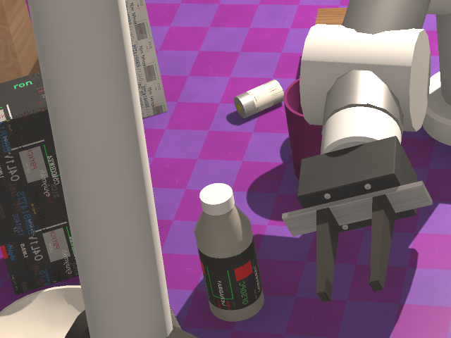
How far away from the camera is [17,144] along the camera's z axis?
1429 mm

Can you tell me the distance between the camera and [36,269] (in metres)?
1.52

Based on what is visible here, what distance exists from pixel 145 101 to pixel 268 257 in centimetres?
28.6

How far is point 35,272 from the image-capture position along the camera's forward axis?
4.993ft

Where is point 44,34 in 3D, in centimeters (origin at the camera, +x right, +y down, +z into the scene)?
(-11.6, -8.7, 99.7)

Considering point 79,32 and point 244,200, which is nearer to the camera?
point 79,32

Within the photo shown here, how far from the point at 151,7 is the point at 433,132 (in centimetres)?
45.3

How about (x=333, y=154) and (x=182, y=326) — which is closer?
(x=333, y=154)

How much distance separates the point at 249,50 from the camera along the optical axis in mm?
1805

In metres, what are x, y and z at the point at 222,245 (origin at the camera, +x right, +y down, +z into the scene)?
(-0.003, 0.069, 1.399)

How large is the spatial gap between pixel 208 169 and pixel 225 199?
0.26 m

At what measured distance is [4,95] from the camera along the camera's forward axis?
144.2cm

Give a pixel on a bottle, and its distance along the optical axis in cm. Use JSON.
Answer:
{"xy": [227, 255], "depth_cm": 140.7}

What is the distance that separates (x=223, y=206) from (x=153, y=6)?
1.902ft

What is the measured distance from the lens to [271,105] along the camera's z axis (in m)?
1.70

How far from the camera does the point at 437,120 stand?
160.1 cm

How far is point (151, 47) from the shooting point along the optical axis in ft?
5.51

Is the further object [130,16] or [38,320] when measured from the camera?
[130,16]
